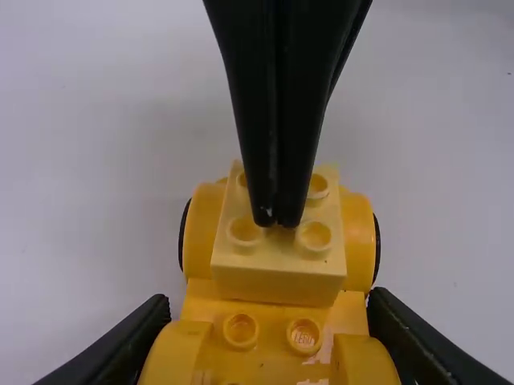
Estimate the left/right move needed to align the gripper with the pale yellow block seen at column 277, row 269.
Laterally, the pale yellow block seen at column 277, row 269 lies away from the gripper tips by 3 millimeters to the right.
